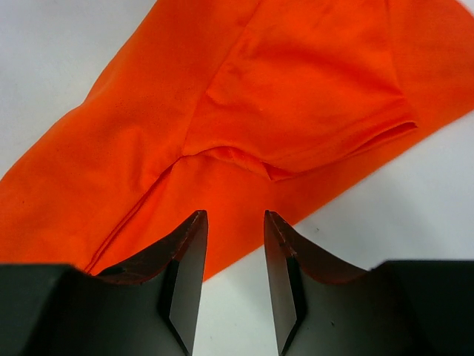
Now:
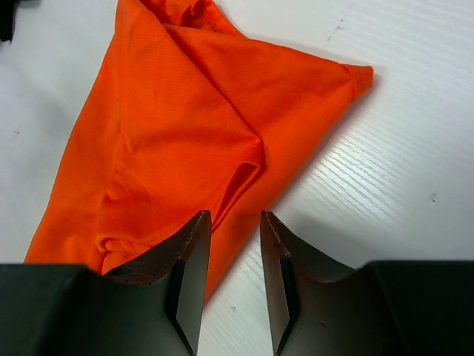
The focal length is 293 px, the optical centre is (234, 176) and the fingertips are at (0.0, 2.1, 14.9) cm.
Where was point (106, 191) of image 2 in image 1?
[205, 89]
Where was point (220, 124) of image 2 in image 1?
[378, 67]
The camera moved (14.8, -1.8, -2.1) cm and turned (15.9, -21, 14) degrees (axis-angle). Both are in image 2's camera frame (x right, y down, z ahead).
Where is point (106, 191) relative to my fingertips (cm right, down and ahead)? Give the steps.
In image 1: (205, 89)
Lens distortion: small
Without the rotation = (205, 89) rotated by (-15.9, 21, -14) degrees = (303, 168)
Disparity in x = 303 − 106 = 197 px
Pixels from centre = 303 − 234 = 69 px
Depth = (focal length × move right − pixels from centre × move ahead) ÷ disparity = (293 × 14.8 − 69 × (-2.1)) ÷ 197 = (4336.4 − (-144.9)) ÷ 197 = 4481.3 ÷ 197 = 22.7 cm
Right of the camera = (x − centre x) × depth ÷ focal length = (106 − 234) × 22.7 ÷ 293 = -9.9 cm
Down from the camera = (y − centre y) × depth ÷ focal length = (191 − 176) × 22.7 ÷ 293 = 1.2 cm
From the fingertips = (right, down, depth) − fingertips = (-9.9, 1.2, 22.7) − (0.0, 2.1, 14.9) = (-9.9, -0.9, 7.8) cm
Between the fingers? no
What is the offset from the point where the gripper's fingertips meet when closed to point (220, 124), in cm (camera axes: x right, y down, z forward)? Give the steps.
In image 1: (378, 67)
Lens distortion: small
Without the rotation = (378, 67) rotated by (-15.9, 21, -14) degrees = (494, 85)
Disparity in x = 494 − 220 = 274 px
Pixels from centre = 494 − 234 = 260 px
Depth = (focal length × move right − pixels from centre × move ahead) ÷ disparity = (293 × 14.8 − 260 × (-2.1)) ÷ 274 = (4336.4 − (-546)) ÷ 274 = 4882.4 ÷ 274 = 17.8 cm
Right of the camera = (x − centre x) × depth ÷ focal length = (220 − 234) × 17.8 ÷ 293 = -0.9 cm
Down from the camera = (y − centre y) × depth ÷ focal length = (124 − 176) × 17.8 ÷ 293 = -3.2 cm
From the fingertips = (right, down, depth) − fingertips = (-0.9, -3.2, 17.8) − (0.0, 2.1, 14.9) = (-0.9, -5.3, 2.9) cm
Between the fingers? no
